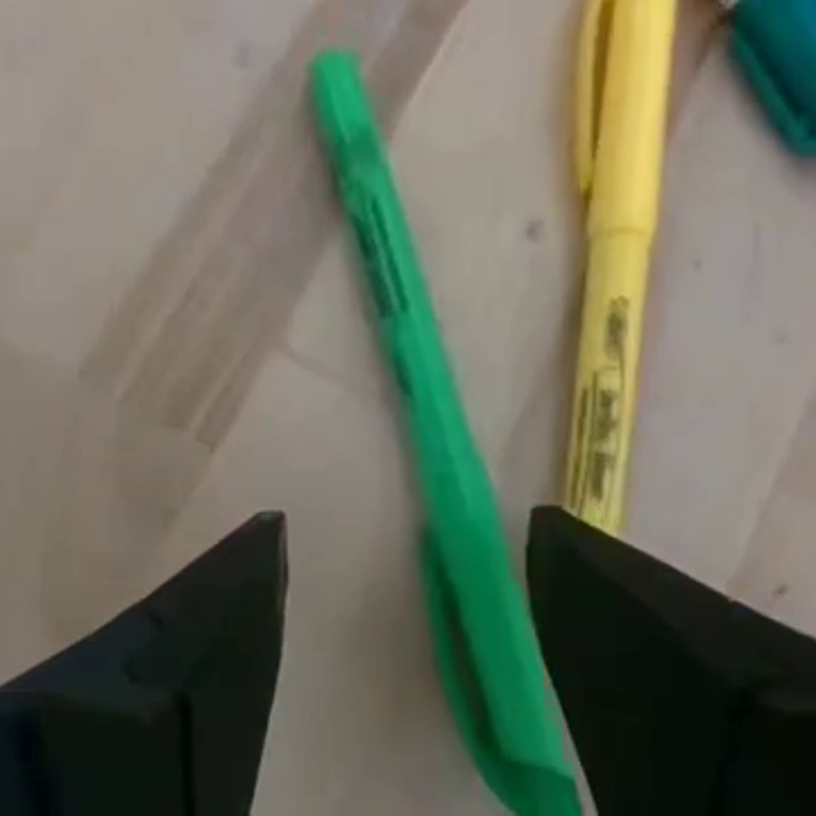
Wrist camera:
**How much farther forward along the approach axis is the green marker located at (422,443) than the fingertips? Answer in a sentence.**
For the fingertips to be even with the green marker located at (422,443), the arm must advance 1.8 centimeters.

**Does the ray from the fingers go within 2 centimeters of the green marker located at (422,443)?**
Yes

